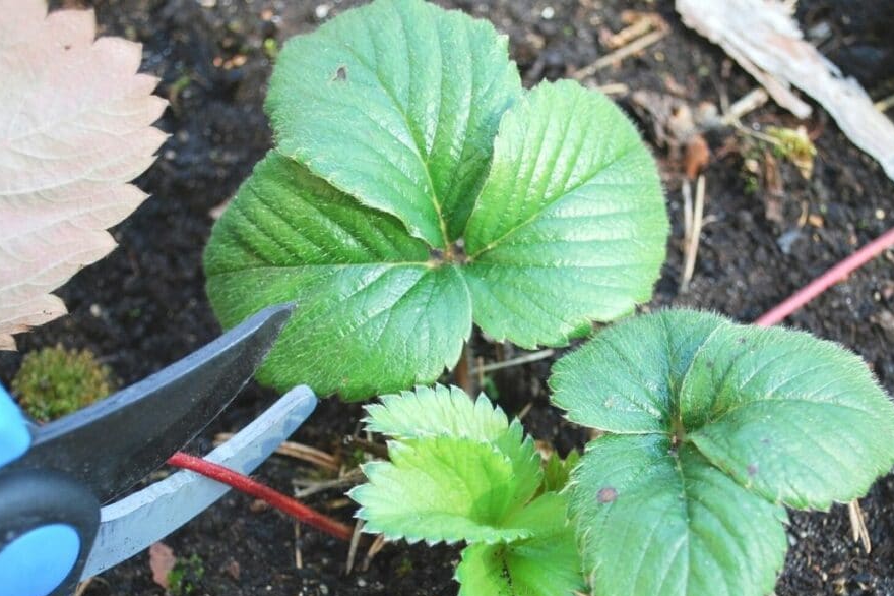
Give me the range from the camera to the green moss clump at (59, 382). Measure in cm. 31.4 cm
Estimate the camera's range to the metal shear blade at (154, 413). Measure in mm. 224 mm
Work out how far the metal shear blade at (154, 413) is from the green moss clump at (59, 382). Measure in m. 0.098 m
